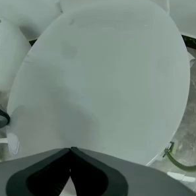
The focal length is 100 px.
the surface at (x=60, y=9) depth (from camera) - 0.594 metres.
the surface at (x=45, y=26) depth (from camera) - 0.778 metres.
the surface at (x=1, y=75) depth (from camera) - 0.594 metres.
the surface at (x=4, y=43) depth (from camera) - 0.509 metres.
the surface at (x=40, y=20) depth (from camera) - 0.704 metres.
